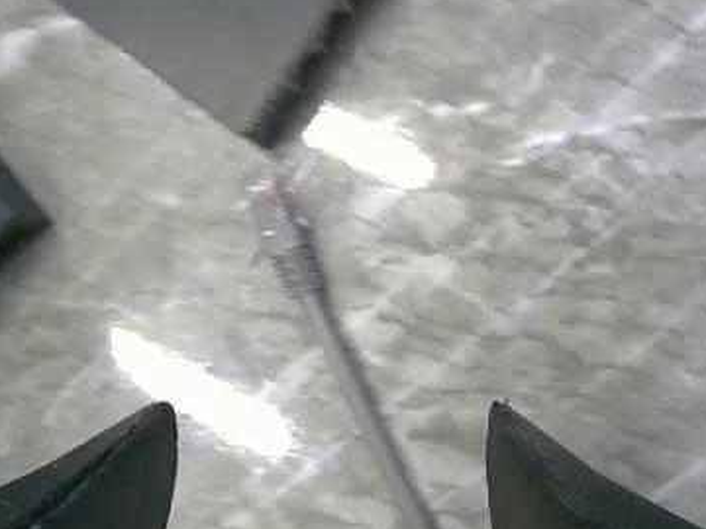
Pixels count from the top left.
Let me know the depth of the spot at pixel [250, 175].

26 cm

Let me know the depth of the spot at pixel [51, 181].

27 cm

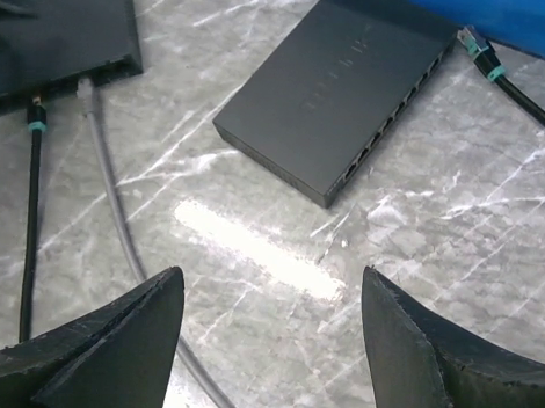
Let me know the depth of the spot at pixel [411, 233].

30 cm

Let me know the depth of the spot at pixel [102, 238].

34 cm

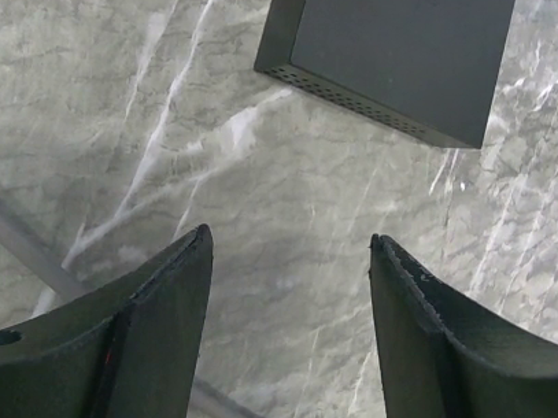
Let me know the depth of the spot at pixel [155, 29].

17 cm

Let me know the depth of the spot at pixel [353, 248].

22 cm

